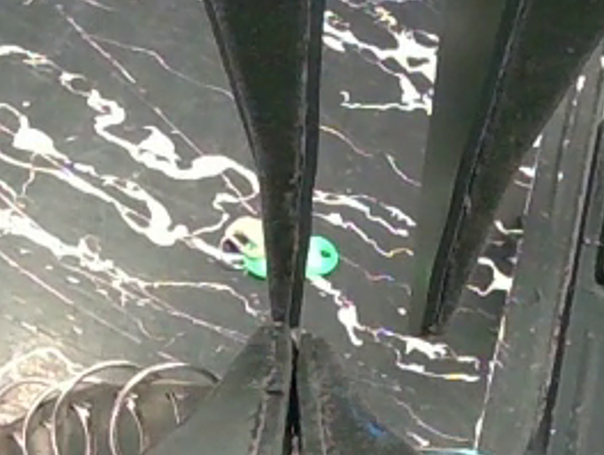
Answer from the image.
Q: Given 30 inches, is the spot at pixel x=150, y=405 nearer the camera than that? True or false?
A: true
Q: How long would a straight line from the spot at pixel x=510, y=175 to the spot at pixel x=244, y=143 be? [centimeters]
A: 34.9 centimeters
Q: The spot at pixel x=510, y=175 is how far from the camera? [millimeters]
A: 137 millimeters
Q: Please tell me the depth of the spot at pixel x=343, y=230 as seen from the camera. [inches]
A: 18.5 inches
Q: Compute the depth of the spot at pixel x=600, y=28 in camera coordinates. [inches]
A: 4.8 inches
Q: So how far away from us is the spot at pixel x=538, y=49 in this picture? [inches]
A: 4.8 inches
